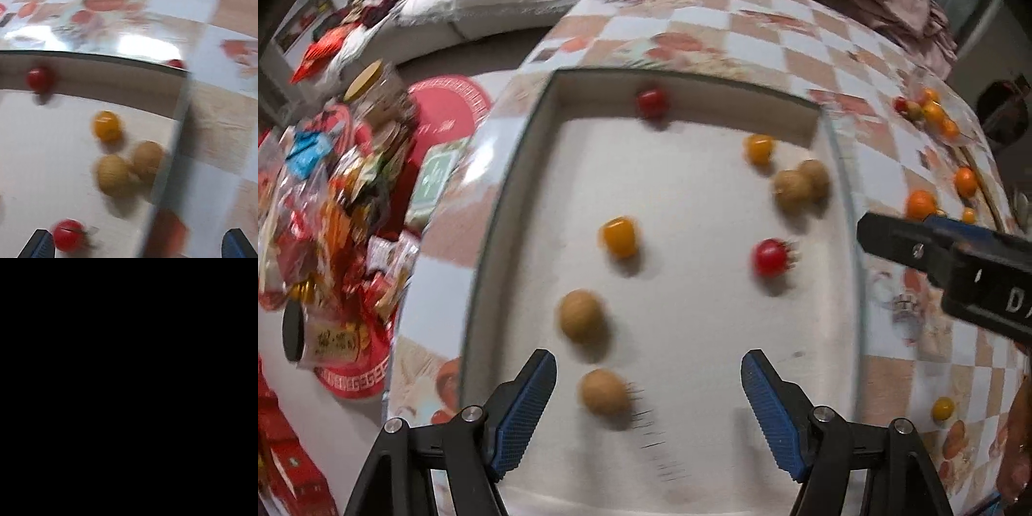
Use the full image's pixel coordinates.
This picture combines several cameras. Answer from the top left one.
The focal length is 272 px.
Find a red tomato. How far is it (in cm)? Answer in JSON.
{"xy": [68, 235], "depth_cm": 16.4}
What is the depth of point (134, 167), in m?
0.171
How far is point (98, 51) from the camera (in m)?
0.232
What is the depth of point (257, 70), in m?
0.198
